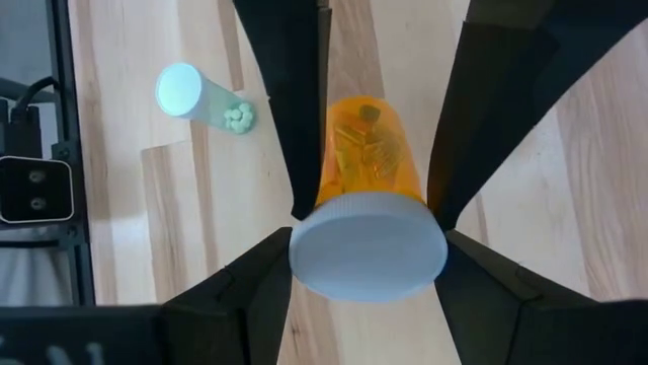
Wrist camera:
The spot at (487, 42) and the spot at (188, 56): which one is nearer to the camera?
The spot at (487, 42) is in front.

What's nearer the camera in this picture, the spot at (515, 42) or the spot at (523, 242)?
Pretty sure it's the spot at (515, 42).

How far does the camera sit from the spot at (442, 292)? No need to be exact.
Around 93 mm.

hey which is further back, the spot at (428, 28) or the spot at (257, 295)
The spot at (428, 28).

